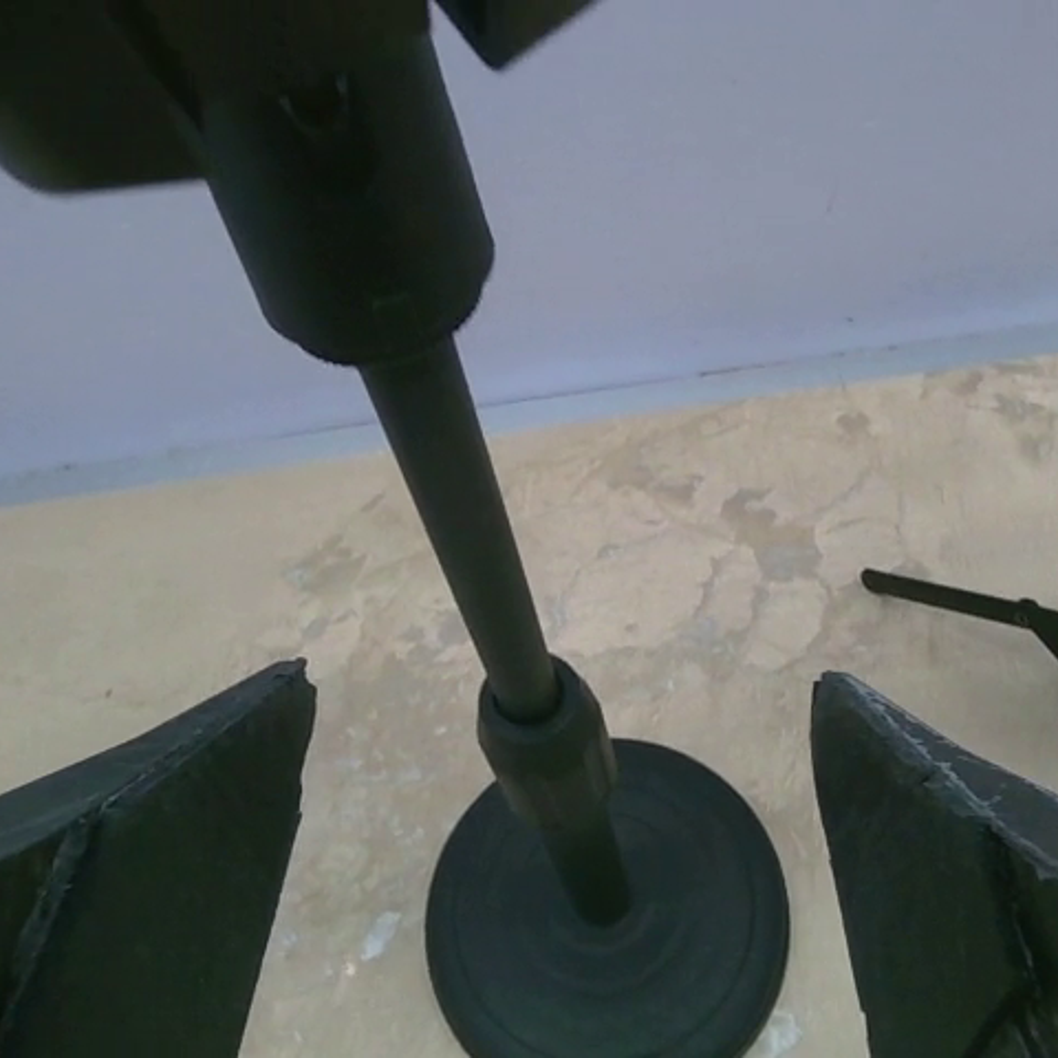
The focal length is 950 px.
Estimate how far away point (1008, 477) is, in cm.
37.8
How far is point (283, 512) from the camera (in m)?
0.403
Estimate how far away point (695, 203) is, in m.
0.379
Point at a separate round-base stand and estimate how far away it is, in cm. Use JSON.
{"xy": [653, 986], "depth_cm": 26.3}
